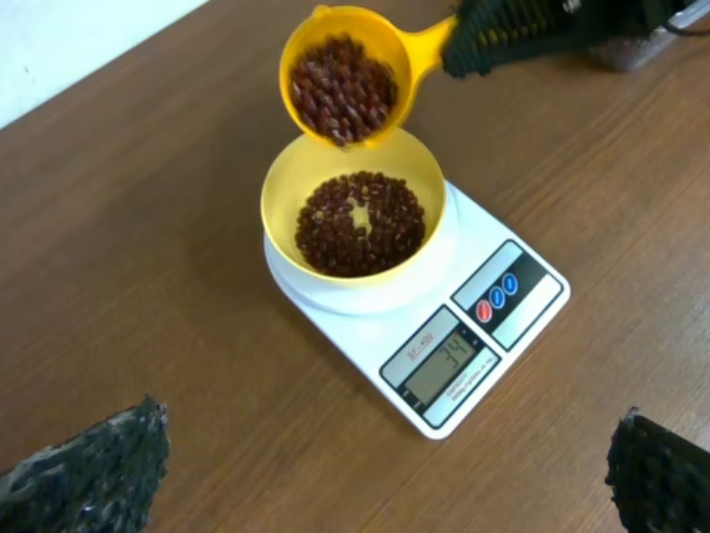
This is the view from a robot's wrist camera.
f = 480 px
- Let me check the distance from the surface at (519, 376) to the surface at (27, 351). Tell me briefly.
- Best guess: 36.8 cm.
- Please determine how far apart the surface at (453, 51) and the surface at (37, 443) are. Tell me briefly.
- They're about 37.3 cm apart.
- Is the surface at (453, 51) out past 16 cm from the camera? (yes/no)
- Yes.
